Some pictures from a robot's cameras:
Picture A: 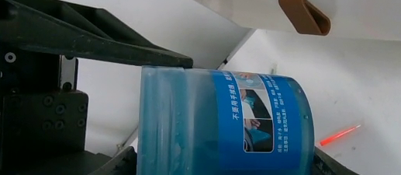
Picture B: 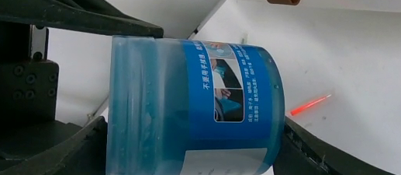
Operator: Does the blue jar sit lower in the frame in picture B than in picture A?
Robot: no
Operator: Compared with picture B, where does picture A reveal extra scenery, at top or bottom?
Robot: top
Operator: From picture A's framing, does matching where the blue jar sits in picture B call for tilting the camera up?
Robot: no
